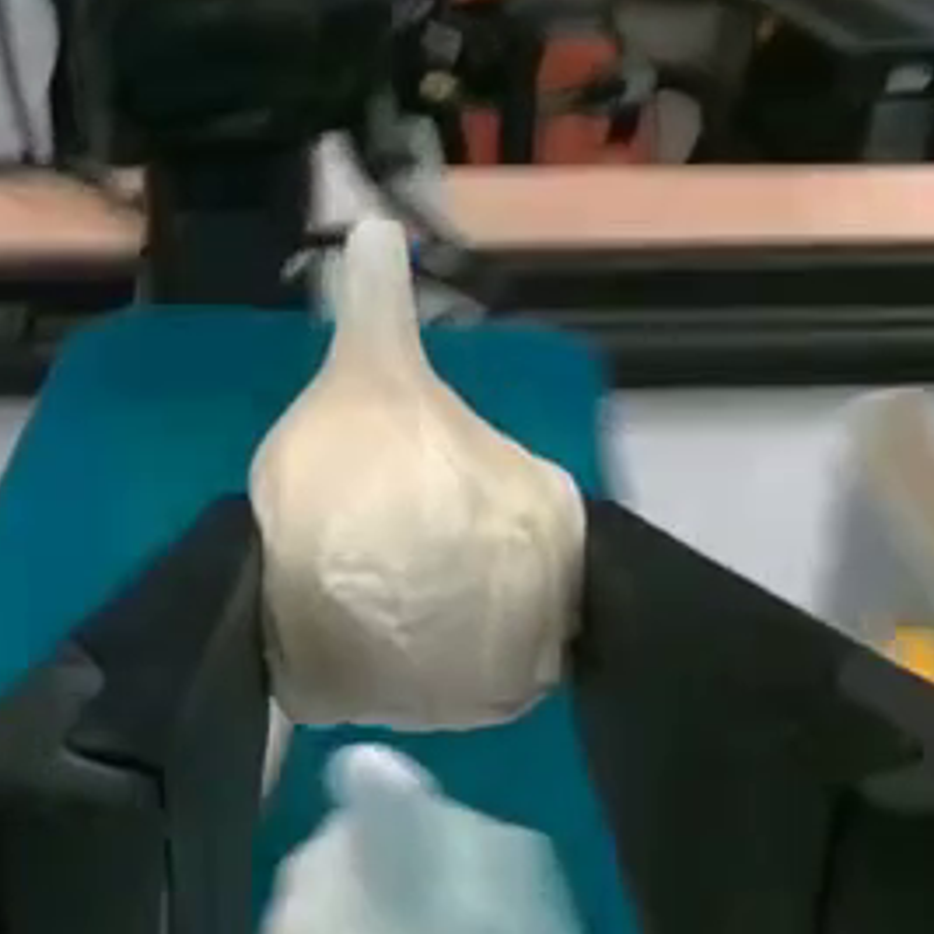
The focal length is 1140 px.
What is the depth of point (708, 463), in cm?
34.4
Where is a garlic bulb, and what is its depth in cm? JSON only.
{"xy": [421, 519], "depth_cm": 9.3}
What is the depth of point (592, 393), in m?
0.256
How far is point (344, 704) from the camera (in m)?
0.094
